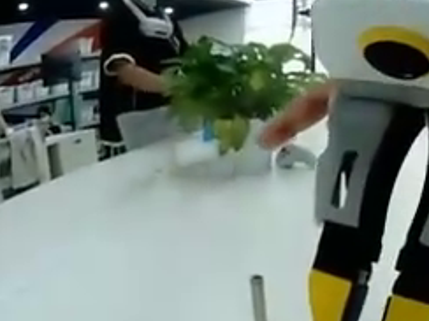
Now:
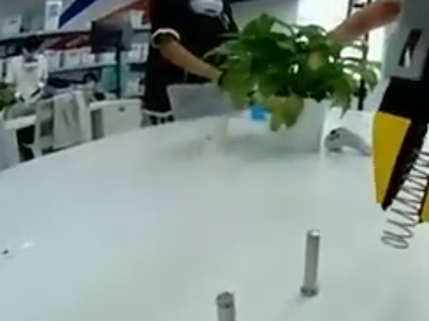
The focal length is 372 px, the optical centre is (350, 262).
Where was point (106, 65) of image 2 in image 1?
[59, 97]
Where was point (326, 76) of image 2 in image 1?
[270, 94]
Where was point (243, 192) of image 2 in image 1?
[195, 226]
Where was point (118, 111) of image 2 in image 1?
[74, 143]
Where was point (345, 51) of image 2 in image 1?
[287, 66]
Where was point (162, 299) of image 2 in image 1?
out of view
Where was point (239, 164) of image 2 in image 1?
[191, 194]
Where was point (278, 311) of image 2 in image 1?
out of view
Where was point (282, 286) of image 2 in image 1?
out of view
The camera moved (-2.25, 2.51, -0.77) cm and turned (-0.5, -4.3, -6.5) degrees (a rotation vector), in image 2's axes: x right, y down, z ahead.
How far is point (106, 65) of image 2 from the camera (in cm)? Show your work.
Same point in image 1: (59, 97)
Lens distortion: too large to triangulate
Estimated depth ≈ 281.9 cm
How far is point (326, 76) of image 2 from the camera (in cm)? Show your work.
Same point in image 1: (270, 94)
Lens distortion: too large to triangulate
Estimated depth ≈ 72.1 cm
